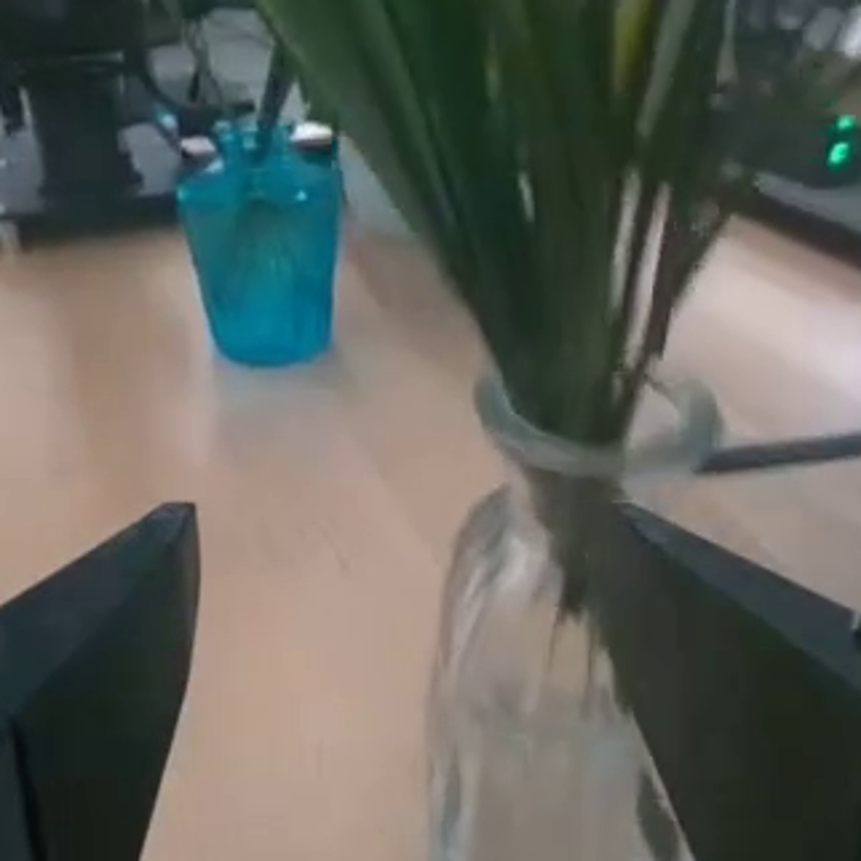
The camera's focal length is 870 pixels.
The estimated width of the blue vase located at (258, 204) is 6 cm.
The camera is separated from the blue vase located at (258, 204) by 35 cm.
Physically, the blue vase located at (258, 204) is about 9 cm in length.
